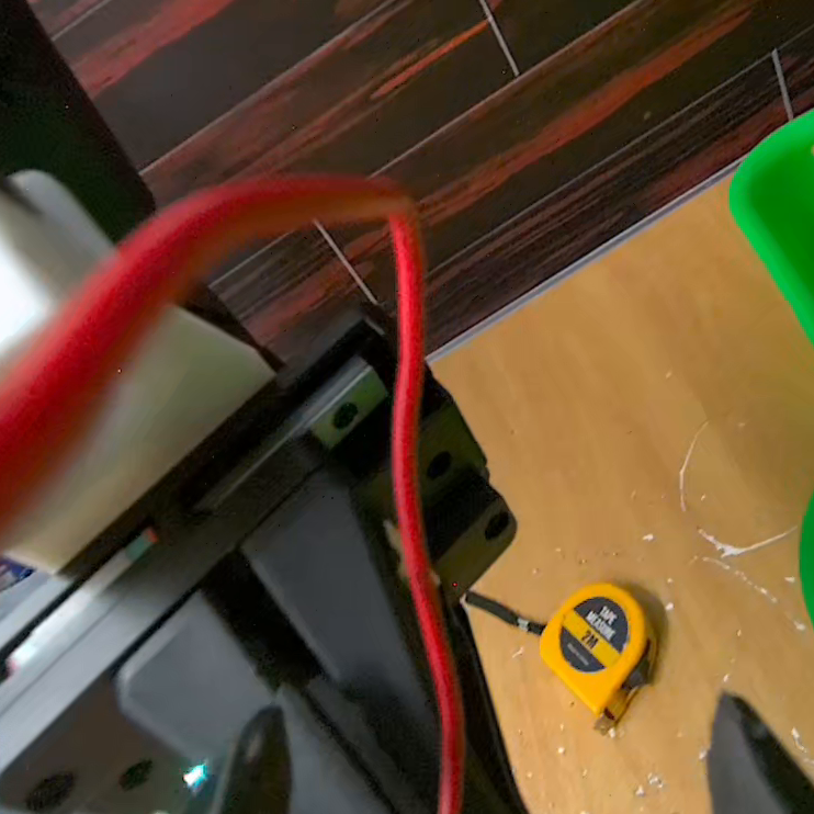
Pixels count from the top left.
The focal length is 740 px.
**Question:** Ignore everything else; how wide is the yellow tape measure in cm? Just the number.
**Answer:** 5.4

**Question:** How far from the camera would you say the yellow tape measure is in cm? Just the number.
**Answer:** 40.5

